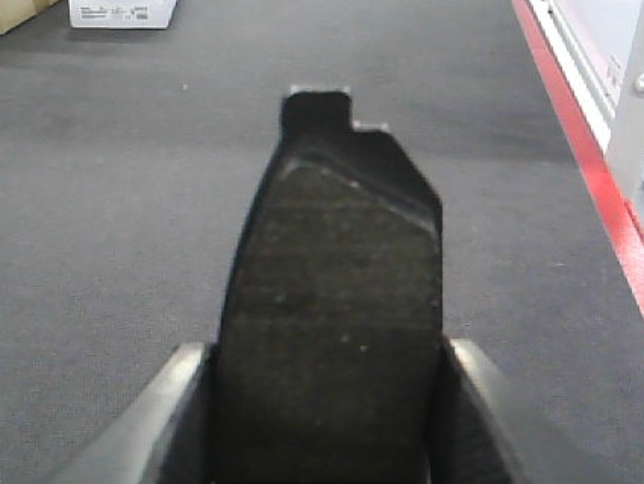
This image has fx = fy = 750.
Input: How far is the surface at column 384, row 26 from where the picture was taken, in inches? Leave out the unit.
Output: 43.9
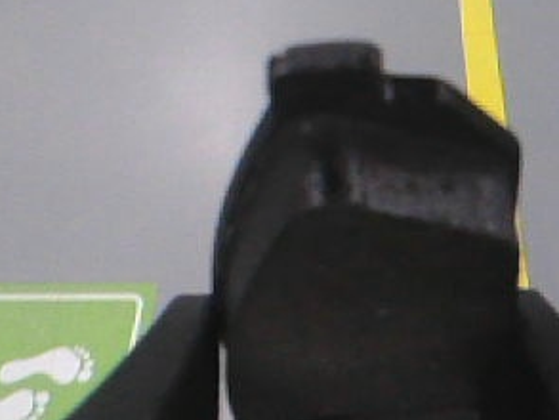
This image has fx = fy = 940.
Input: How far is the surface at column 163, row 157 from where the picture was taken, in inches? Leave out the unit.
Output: 56.3
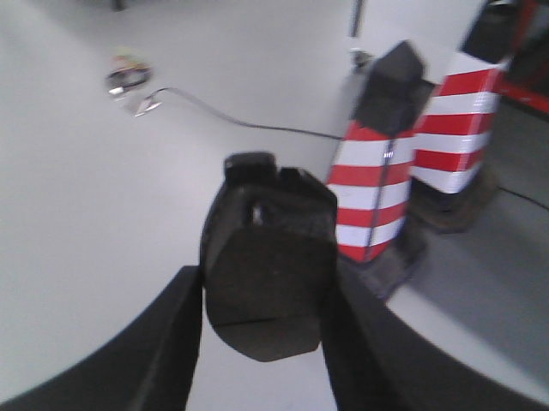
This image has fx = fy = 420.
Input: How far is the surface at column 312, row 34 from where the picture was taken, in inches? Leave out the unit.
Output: 86.8
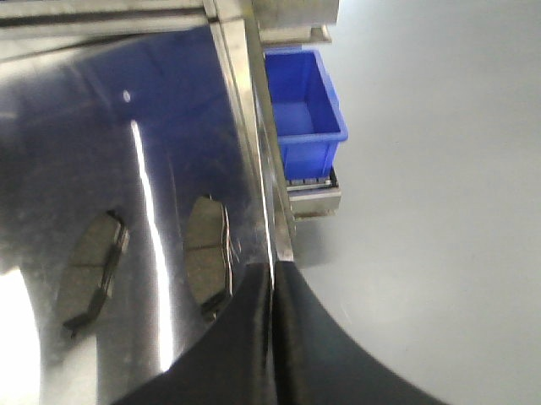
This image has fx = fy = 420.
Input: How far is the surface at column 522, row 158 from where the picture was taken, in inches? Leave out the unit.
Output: 54.5
